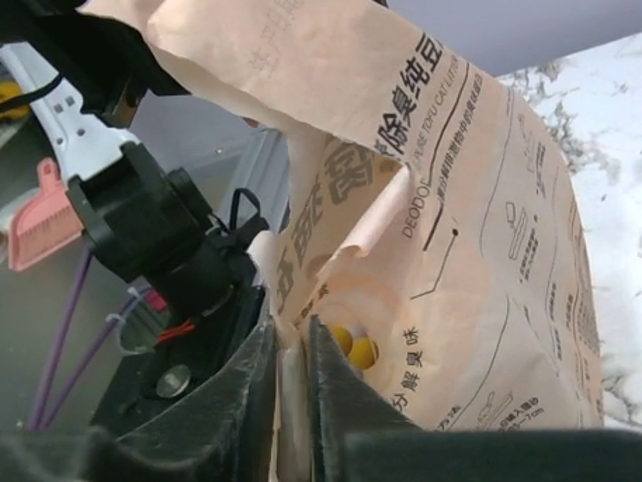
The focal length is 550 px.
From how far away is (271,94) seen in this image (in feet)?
0.478

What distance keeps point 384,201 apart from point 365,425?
8.7cm

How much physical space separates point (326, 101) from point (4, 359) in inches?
21.86

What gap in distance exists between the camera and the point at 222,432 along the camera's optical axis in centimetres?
7.7

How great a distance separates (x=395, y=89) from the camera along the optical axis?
0.175 m

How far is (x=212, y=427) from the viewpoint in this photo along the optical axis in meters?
0.079

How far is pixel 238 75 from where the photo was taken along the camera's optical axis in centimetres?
14.2

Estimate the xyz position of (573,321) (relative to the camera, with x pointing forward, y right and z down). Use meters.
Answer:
(0.225, 0.103, 0.033)

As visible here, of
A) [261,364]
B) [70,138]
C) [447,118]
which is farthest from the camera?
[70,138]

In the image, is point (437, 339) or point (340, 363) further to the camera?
point (437, 339)

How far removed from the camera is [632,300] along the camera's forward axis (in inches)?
12.59

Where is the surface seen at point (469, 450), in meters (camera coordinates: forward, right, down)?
(0.034, 0.009, 0.013)

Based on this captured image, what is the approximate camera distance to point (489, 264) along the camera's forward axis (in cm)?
17.9

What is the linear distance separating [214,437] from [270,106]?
0.093 meters

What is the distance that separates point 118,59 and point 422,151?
0.113 m

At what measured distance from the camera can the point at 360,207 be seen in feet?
0.549

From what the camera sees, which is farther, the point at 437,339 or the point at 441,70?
the point at 441,70

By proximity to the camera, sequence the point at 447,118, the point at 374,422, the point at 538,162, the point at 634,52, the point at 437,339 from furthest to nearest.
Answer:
1. the point at 634,52
2. the point at 538,162
3. the point at 447,118
4. the point at 437,339
5. the point at 374,422

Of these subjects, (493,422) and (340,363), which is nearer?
(340,363)

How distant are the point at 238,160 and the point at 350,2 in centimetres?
51.9

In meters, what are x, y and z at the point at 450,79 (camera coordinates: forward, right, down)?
(0.197, 0.045, -0.057)

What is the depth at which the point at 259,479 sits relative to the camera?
8.8 centimetres

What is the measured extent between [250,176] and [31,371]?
1.000 ft
